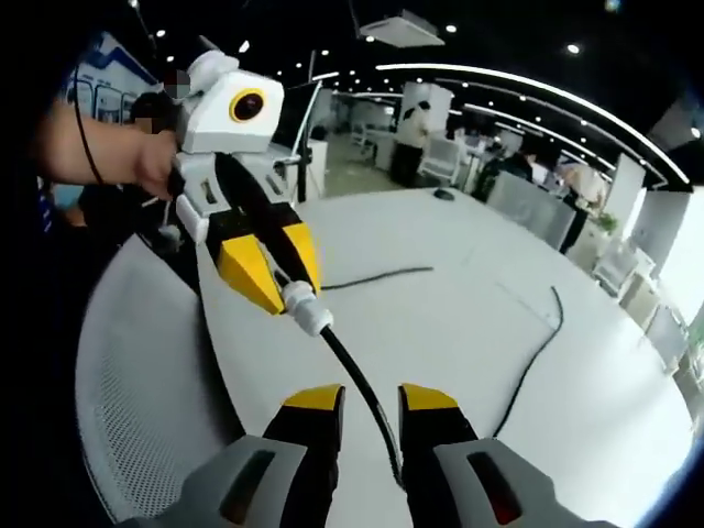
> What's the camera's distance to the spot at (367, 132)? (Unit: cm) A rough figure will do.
427 cm
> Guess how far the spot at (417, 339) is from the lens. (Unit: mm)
348 mm
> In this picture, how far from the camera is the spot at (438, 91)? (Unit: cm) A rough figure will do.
390 cm
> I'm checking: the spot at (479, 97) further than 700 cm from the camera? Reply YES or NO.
NO
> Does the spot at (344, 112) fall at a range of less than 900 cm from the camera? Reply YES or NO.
YES
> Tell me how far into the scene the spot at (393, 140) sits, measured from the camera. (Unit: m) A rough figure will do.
3.58 m
